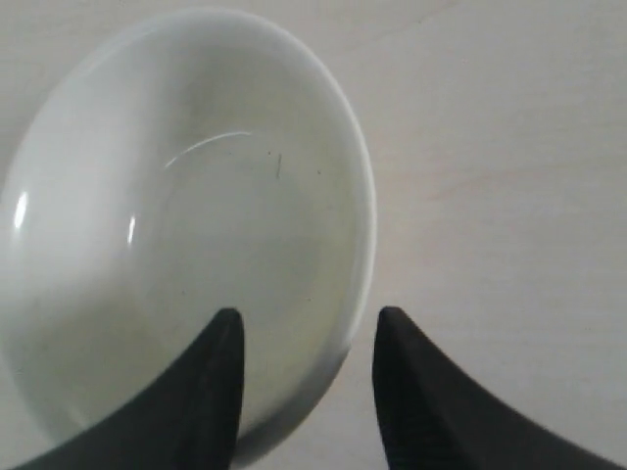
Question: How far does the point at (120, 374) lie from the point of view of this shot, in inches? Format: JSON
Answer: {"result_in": 6.1}

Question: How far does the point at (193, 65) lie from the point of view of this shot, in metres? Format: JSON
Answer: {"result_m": 0.154}

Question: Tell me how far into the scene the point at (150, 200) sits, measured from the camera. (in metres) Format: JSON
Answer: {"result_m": 0.181}

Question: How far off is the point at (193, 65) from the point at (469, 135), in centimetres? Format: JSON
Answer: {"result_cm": 9.0}

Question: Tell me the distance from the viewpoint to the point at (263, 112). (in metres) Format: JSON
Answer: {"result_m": 0.166}

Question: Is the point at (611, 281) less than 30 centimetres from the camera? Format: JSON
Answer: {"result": true}

